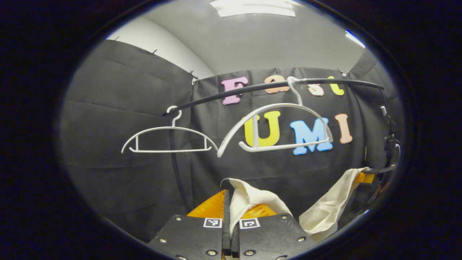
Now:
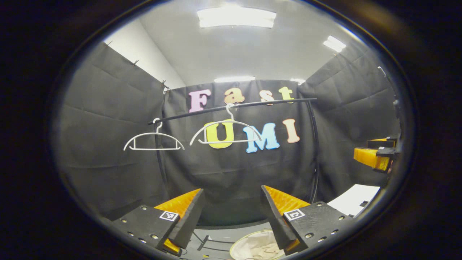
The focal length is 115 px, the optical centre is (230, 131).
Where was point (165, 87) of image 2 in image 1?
[193, 77]
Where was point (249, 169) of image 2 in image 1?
[296, 177]
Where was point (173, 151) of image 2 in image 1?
[201, 152]
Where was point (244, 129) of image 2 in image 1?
[291, 124]
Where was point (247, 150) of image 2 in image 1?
[295, 151]
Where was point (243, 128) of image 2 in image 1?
[290, 123]
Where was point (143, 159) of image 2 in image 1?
[165, 158]
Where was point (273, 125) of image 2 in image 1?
[325, 120]
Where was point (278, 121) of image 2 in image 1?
[330, 116]
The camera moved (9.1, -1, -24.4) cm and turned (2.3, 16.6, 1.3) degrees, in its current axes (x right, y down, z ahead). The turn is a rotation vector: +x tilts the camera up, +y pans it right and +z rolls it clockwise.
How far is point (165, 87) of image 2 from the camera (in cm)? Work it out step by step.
In image 1: (193, 77)
Lens distortion: too large to triangulate
Depth by eye ≈ 147.5 cm
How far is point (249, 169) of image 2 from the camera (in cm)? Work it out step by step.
In image 1: (296, 177)
Lens distortion: too large to triangulate
Depth by eye ≈ 101.5 cm
